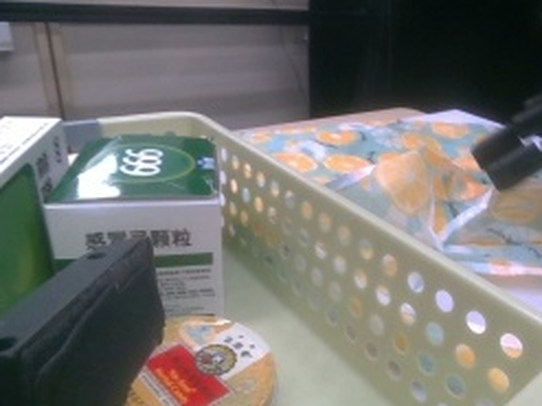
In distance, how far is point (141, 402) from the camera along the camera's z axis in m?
0.188

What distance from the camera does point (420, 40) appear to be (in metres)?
1.296

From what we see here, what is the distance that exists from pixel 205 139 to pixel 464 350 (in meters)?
0.197

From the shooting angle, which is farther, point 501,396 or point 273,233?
point 273,233

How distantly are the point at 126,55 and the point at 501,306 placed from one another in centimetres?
153.3

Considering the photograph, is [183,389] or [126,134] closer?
[183,389]

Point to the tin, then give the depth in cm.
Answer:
(198, 382), 19.6 cm

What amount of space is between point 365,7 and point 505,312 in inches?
56.62

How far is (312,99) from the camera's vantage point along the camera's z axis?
1504mm

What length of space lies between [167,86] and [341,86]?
0.566m

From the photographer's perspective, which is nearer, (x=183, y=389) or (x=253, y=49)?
(x=183, y=389)

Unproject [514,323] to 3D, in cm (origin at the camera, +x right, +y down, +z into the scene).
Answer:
(8.3, 4.1, 15.1)

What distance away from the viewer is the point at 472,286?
0.539 ft

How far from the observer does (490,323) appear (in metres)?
0.160

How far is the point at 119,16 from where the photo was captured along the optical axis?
1108 mm

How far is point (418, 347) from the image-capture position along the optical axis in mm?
190

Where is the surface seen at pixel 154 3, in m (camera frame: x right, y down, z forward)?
(-0.261, -0.458, 1.150)

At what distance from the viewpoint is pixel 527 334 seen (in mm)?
147

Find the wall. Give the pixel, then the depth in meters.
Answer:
[396, 323], 0.200 meters
